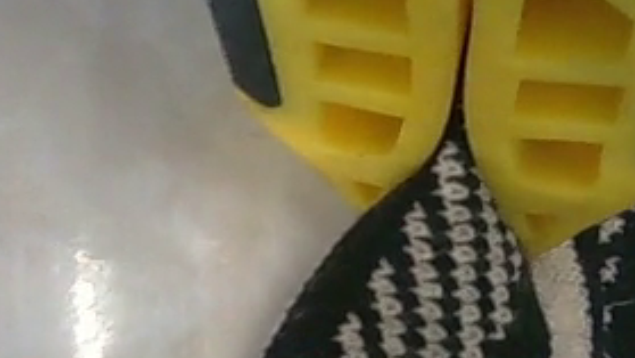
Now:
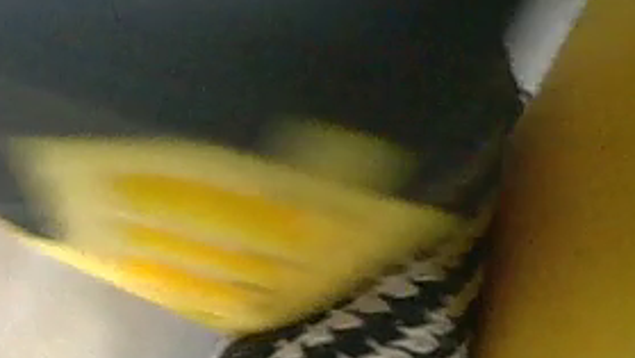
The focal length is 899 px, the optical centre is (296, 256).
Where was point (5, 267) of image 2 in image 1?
[247, 243]
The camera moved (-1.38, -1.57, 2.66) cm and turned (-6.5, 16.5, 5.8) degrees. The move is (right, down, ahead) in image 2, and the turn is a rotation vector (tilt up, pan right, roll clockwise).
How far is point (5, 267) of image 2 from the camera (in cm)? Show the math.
Match in image 1: (247, 243)
Lens distortion: small
With the camera's turn undone = (247, 243) rotated by (6.5, -16.5, -5.8) degrees = (-32, 155)
Disparity in y = 155 - 267 = -112 px
Pixels from centre = 155 - 256 = -101 px
Depth = (focal length × move down - pixels from centre × move ahead) / disparity = (899 × (-1.57) - (-101) × 2.66) / (-112) = (-1411.43 - (-268.66)) / (-112) = -1142.77 / (-112) = 10.2 cm
